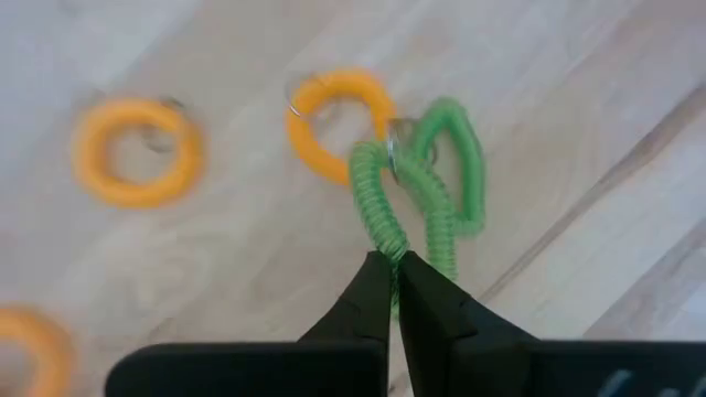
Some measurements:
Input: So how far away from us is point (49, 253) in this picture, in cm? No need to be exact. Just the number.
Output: 15
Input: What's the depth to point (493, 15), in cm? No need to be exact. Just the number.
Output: 16
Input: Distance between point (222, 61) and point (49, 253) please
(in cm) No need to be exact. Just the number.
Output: 11
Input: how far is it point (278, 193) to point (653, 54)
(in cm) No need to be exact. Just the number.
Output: 18
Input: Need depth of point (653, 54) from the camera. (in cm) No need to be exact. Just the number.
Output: 16
